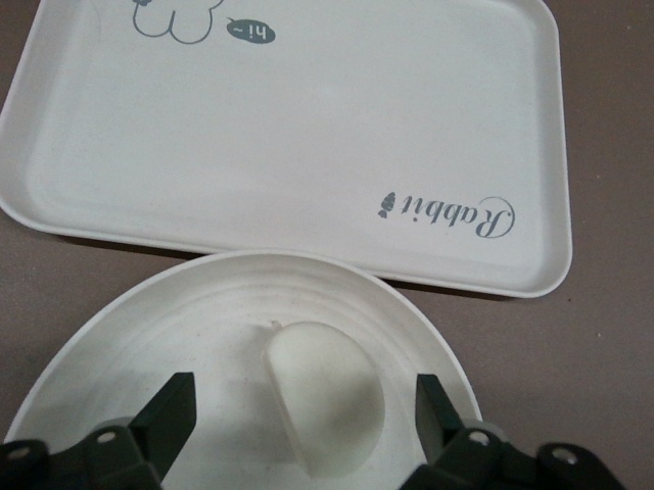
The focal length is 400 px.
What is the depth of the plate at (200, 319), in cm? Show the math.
Actual span: about 17.3 cm
Edges: (44, 371), (460, 369)
Apparent span = sqrt((460 - 44)^2 + (371 - 369)^2) = 416 px
Distance = focal length * actual span / apparent span = 400 * 17.3 / 416 = 16.6 cm
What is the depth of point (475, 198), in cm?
23.7
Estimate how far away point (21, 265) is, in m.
0.181
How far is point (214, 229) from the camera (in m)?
0.200
